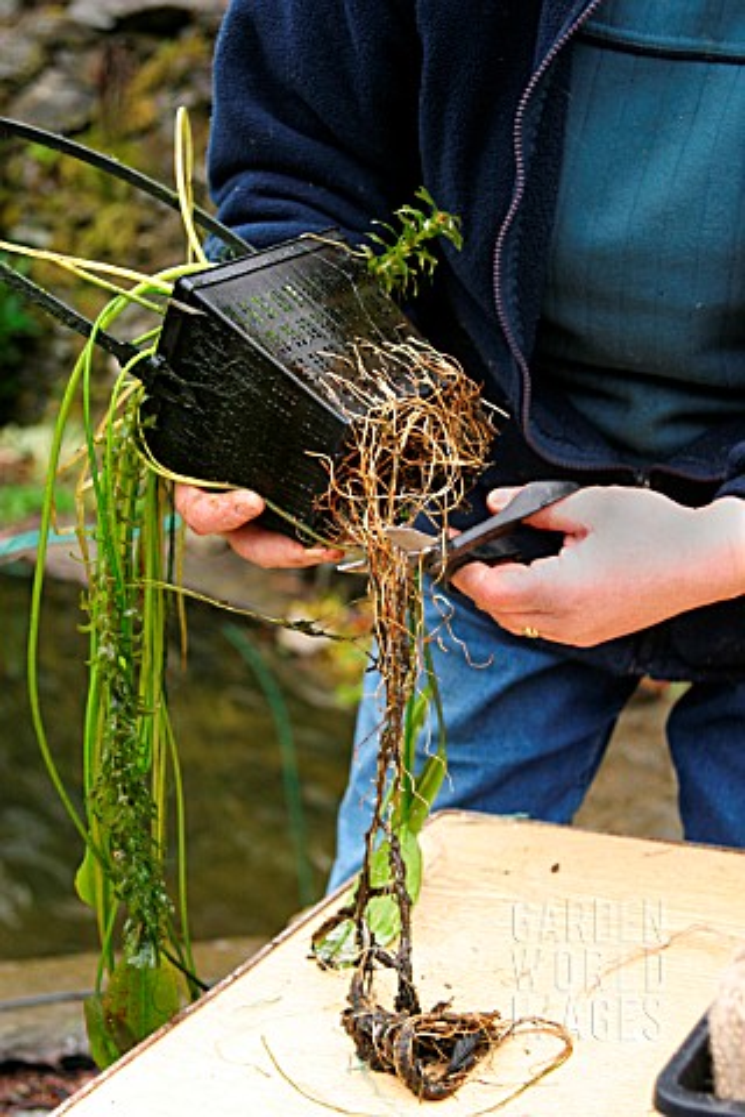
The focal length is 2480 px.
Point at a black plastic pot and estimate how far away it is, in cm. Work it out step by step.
Location: (266, 371)
Opposite edges: (208, 480), (336, 243)
Size in the image = √((336 - 208)² + (480 - 243)²) = 269 px
True size ≈ 16.7 cm
Distance = focal length × true size / size in the image = 2480 × 16.7 / 269 = 154.0 cm
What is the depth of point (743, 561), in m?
1.614
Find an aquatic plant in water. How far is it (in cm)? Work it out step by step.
Location: (122, 680)
Opposite edges: (129, 1043), (178, 122)
Size in the image = √((178 - 129)² + (1043 - 122)²) = 922 px
True size ≈ 60.9 cm
Distance = focal length × true size / size in the image = 2480 × 60.9 / 922 = 163.8 cm
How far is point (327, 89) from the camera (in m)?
1.735
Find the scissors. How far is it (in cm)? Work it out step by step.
Location: (485, 536)
Opposite edges: (338, 568), (578, 487)
Size in the image = √((578 - 338)² + (568 - 487)²) = 253 px
True size ≈ 16.4 cm
Distance = focal length × true size / size in the image = 2480 × 16.4 / 253 = 160.8 cm
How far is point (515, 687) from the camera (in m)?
1.879
